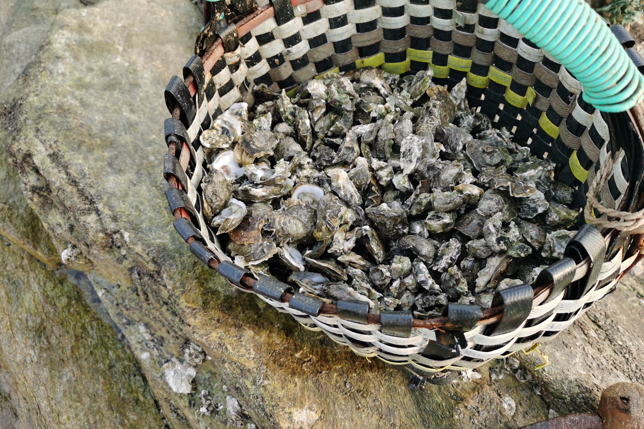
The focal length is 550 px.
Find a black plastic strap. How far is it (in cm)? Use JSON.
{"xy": [582, 251], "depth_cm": 38.6}
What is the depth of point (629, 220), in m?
0.386
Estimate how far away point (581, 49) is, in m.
0.387
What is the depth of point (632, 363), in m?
0.578
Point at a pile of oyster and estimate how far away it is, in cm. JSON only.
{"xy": [380, 194], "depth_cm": 58.5}
